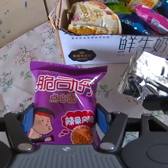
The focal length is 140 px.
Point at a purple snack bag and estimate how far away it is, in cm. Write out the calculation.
Position in the image: (66, 102)
Edges: (34, 102), (95, 106)
Size in the image = sqrt((95 - 34)^2 + (106 - 102)^2) = 61 px
Actual size: about 6.1 cm
Depth = focal length * actual size / size in the image = 140 * 6.1 / 61 = 14.0 cm
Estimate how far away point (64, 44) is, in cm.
19.8
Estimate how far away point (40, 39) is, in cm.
29.8
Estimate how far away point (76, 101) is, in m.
0.130
